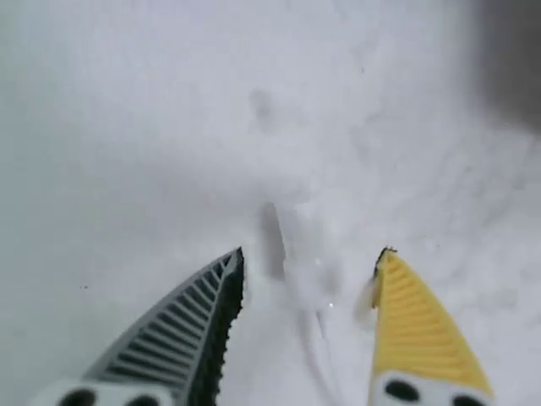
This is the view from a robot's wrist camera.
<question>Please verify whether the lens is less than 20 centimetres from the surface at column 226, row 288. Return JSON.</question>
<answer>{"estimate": true}</answer>
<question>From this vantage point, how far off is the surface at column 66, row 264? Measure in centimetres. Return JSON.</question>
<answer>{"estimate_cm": 15.7}</answer>
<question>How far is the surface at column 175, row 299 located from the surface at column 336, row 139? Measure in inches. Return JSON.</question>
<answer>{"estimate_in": 3.1}</answer>
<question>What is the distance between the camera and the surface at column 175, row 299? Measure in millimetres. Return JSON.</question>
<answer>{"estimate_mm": 105}</answer>
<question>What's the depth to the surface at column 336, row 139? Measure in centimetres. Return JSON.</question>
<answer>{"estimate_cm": 13.9}</answer>
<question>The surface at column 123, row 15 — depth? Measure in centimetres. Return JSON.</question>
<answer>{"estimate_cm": 13.2}</answer>
